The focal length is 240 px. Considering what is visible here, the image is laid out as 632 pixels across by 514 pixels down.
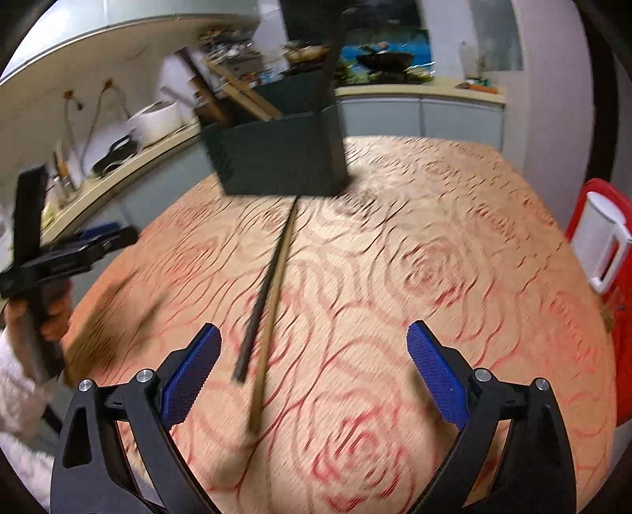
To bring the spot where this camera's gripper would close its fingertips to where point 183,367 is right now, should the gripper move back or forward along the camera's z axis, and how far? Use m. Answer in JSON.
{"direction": "back", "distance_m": 0.054}

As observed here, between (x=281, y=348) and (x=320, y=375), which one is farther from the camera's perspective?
(x=281, y=348)

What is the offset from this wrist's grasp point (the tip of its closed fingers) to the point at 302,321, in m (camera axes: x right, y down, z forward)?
(-0.010, 0.009, 0.047)

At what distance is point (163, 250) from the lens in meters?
0.298

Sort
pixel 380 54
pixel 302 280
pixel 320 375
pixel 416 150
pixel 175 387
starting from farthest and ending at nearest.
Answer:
pixel 380 54 > pixel 416 150 > pixel 302 280 > pixel 320 375 > pixel 175 387

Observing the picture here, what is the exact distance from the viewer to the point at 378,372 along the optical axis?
0.445 ft

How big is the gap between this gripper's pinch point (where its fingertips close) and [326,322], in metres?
0.044

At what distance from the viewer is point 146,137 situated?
0.866 meters

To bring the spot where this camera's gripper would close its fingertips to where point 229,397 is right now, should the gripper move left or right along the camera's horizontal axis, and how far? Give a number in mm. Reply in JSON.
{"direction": "left", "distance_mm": 57}

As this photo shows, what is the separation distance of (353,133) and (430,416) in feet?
3.795

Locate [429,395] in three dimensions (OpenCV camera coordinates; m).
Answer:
(0.068, 0.080, 0.116)

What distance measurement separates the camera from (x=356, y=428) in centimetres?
11.2

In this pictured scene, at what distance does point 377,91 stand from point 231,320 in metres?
1.074

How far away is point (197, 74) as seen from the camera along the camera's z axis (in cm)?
21.9

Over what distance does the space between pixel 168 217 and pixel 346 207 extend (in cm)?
32.7

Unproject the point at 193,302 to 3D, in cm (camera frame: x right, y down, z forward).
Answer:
(-11.6, 4.1, 21.1)

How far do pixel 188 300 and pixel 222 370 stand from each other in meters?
0.092

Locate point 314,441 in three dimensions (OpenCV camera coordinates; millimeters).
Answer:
(0, 103, 110)

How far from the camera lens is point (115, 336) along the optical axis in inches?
7.54

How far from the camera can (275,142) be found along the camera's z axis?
27.8 centimetres

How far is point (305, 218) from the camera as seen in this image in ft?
0.922

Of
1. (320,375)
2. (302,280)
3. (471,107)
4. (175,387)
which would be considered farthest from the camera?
(471,107)

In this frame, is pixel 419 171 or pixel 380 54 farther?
pixel 380 54

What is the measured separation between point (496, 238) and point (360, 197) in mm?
172

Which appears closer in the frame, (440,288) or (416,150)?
(440,288)

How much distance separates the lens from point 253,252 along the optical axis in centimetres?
25.1

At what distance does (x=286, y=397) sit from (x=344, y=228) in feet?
0.570
